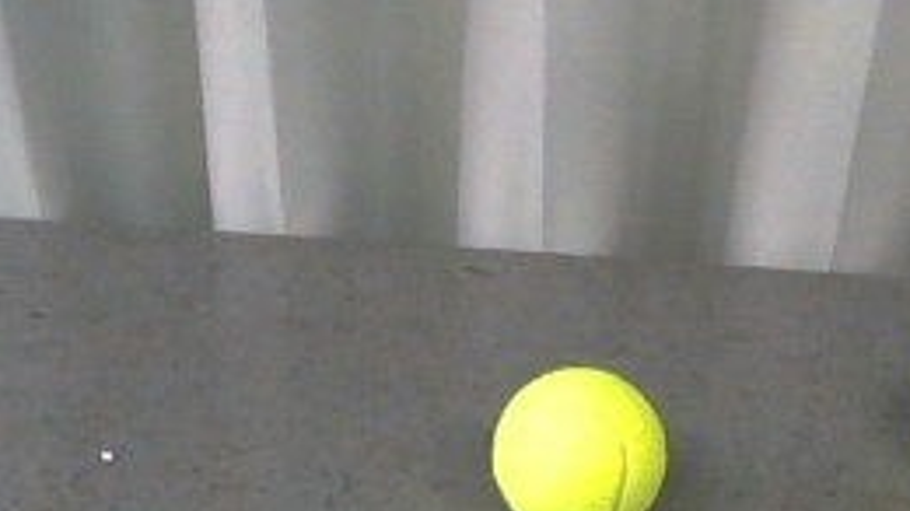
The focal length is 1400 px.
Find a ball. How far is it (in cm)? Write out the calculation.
Position in the image: (582, 432)
Edge pixels: (495, 456), (666, 456)
Size in pixels = 666 - 495 = 171 px
Physical size ~ 6.6 cm
Depth = focal length * physical size / size in pixels = 1400 * 6.6 / 171 = 54.0 cm
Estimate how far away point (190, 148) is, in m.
0.77
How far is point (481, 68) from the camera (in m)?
0.72
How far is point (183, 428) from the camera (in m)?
0.61
